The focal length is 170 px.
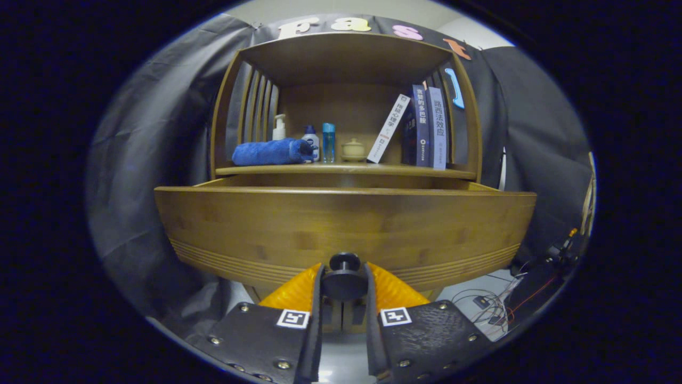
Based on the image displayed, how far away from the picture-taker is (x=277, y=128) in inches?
19.28

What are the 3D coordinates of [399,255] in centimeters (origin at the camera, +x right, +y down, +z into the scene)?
(5.2, 6.3, 15.6)

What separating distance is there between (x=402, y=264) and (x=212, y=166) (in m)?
0.372

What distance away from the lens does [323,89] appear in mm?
539

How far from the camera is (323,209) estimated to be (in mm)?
144

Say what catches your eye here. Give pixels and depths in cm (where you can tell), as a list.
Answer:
- slim blue bottle [329, 142]: 51.8 cm
- small lidded beige jar [353, 150]: 50.4 cm
- wooden cabinet [346, 58]
- rolled blue towel [272, 152]: 31.8 cm
- drawer [346, 229]: 14.9 cm
- pale pump bottle [278, 128]: 48.9 cm

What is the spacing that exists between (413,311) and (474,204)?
0.145 meters

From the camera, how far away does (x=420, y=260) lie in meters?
0.158

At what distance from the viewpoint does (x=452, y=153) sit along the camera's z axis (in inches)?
14.29

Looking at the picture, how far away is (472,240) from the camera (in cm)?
15.5

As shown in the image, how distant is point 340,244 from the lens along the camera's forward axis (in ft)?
0.498

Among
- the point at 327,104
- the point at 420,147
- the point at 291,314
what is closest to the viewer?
the point at 291,314

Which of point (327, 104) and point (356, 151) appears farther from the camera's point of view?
point (327, 104)

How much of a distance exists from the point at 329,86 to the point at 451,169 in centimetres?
55.6

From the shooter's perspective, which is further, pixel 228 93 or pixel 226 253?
pixel 228 93

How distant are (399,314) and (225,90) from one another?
0.472 meters

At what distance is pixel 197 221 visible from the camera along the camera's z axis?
14.9 centimetres

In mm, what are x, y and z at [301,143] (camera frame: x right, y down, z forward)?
(-94, -136, 346)
